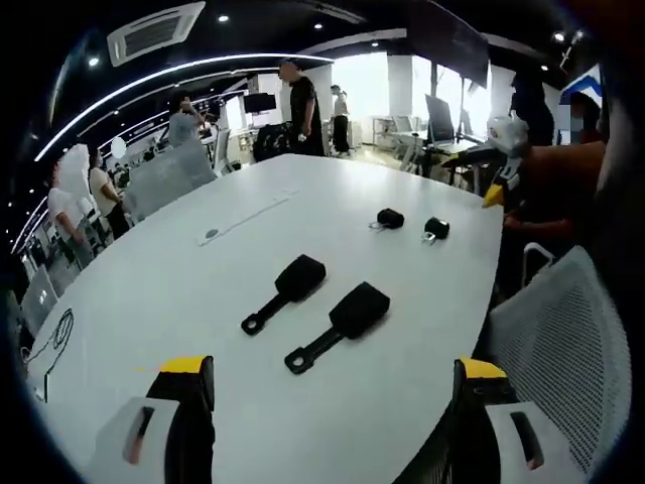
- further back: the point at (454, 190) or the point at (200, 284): The point at (454, 190)
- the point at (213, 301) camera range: 319 millimeters
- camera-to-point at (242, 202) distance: 653 millimeters
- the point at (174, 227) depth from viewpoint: 558 millimeters
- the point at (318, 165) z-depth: 963 millimeters
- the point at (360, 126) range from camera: 4136 millimeters
